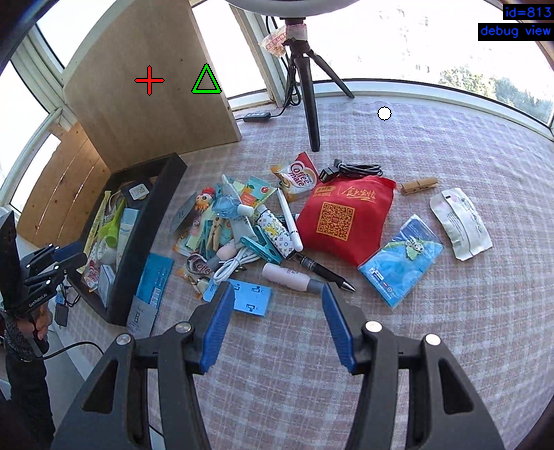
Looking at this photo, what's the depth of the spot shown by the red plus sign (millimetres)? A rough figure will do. 300 mm
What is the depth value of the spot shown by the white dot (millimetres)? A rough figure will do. 330 mm
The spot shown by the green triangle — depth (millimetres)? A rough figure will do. 299 mm
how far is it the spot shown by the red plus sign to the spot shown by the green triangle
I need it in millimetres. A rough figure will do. 145 mm
